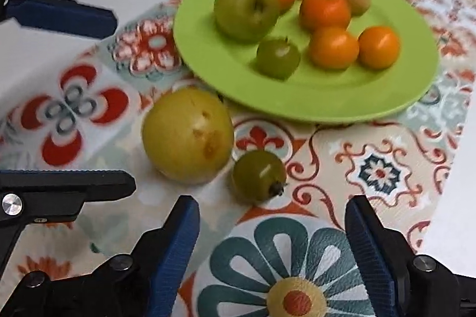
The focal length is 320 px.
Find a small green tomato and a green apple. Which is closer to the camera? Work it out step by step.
Small green tomato: at (259, 175), depth ≈ 15.2 cm
Green apple: at (246, 8), depth ≈ 21.2 cm
Depths: 15.2 < 21.2
Closer: small green tomato
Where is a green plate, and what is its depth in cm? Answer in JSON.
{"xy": [416, 71], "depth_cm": 21.5}
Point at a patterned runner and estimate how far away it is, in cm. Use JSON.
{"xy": [298, 302], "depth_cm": 13.4}
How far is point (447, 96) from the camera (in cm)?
22.9
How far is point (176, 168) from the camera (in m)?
0.14
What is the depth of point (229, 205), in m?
0.16
